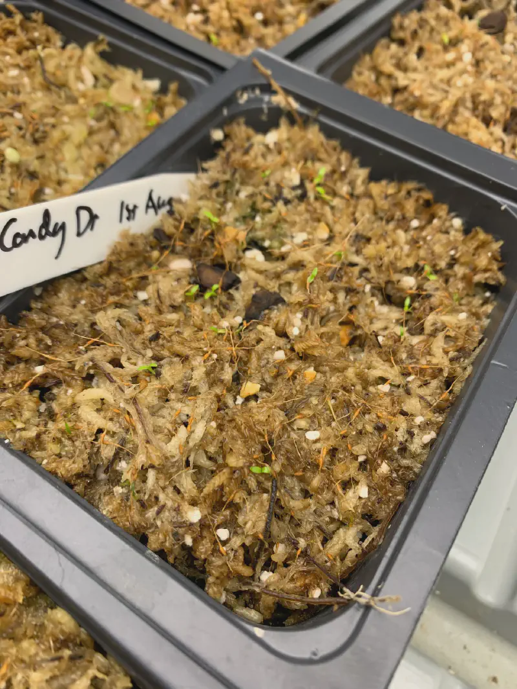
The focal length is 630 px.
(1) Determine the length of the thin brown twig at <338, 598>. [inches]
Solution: Best guess, 1.0 inches.
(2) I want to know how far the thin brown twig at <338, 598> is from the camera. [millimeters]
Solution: It's roughly 101 millimeters from the lens.
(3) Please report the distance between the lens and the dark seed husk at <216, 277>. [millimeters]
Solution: The camera is 139 millimeters from the dark seed husk at <216, 277>.
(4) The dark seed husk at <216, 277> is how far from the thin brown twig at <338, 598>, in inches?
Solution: It comes to 2.8 inches.
